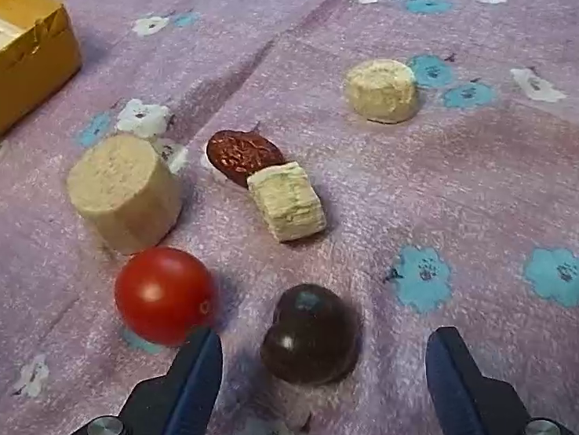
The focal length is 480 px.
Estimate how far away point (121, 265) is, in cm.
15.9
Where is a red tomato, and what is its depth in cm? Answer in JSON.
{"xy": [164, 293], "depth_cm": 12.7}
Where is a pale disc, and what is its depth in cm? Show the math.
Position in the image: (380, 91)
Edges: (344, 91), (419, 91)
Size in the image = 419 - 344 = 75 px
Actual size ≈ 3.0 cm
Depth = focal length × actual size / size in the image = 480 × 3.0 / 75 = 19.2 cm
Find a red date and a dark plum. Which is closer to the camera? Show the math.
Red date: pixel (242, 154), depth ≈ 16.9 cm
Dark plum: pixel (311, 334), depth ≈ 12.1 cm
Comparison: 12.1 < 16.9
Closer to the camera: dark plum
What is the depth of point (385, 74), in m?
0.191
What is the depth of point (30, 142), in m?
0.210
